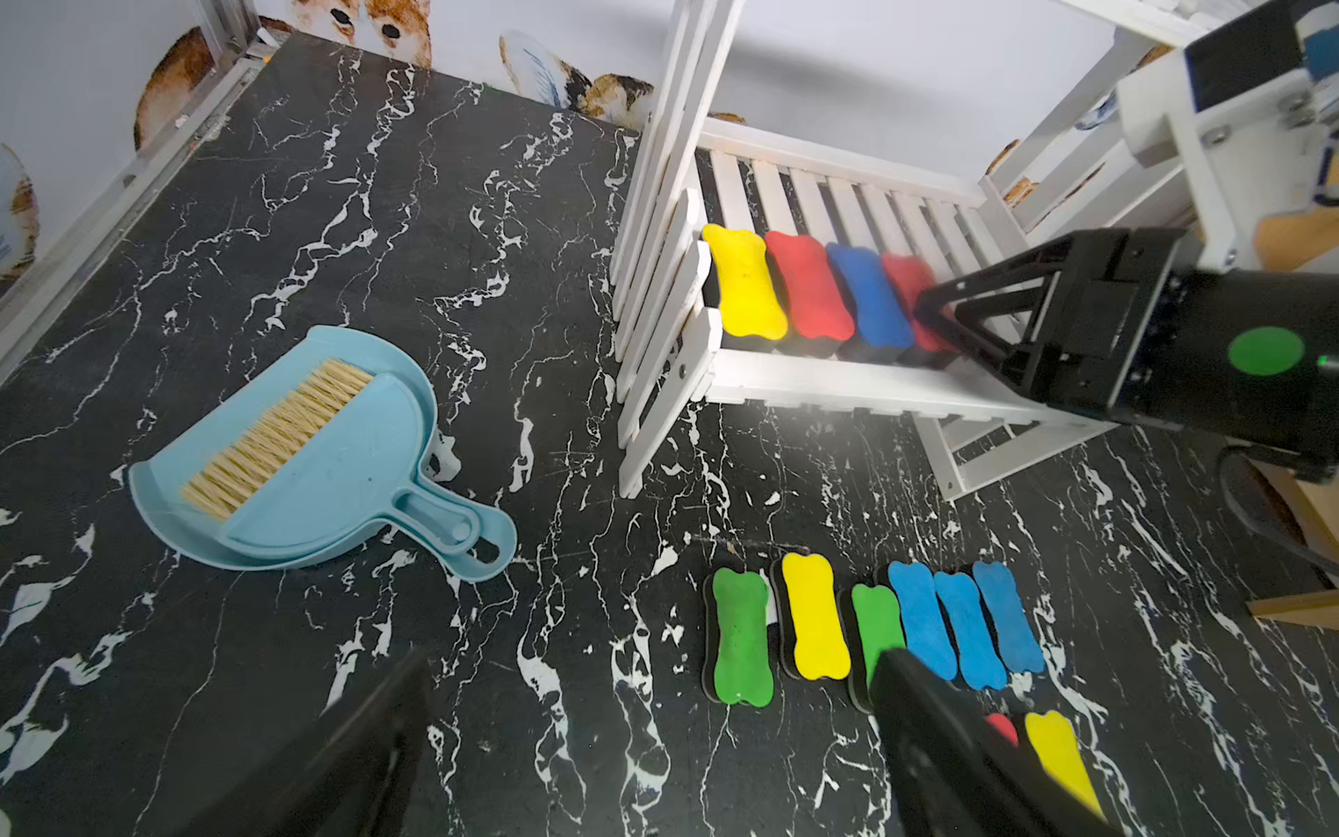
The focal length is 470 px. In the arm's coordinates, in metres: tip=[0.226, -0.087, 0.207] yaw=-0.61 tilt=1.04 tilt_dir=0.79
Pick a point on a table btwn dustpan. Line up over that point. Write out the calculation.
Table btwn dustpan: pixel (319, 464)
Going straight down, the gripper lands at: (555, 699)
Gap right in the image ≈ -0.147 m
Gap up in the image ≈ 0.109 m
Image right, in the arm's axes = (cos(yaw), sin(yaw)) = (cos(-0.61), sin(-0.61)) = (0.820, -0.573)
Image up, in the arm's axes = (-sin(yaw), cos(yaw)) = (0.573, 0.820)
Move = gap right × image right + gap up × image up = -0.147 × (0.820, -0.573) + 0.109 × (0.573, 0.820) = (-0.058, 0.174) m
Target = tip + move = (0.226, -0.087) + (-0.058, 0.174) = (0.168, 0.087) m
Length of the move = √((-0.058)² + 0.174²) = 0.183 m
Lined up before the move (within 0.02 m)? 0.183 ≥ 0.02, so no
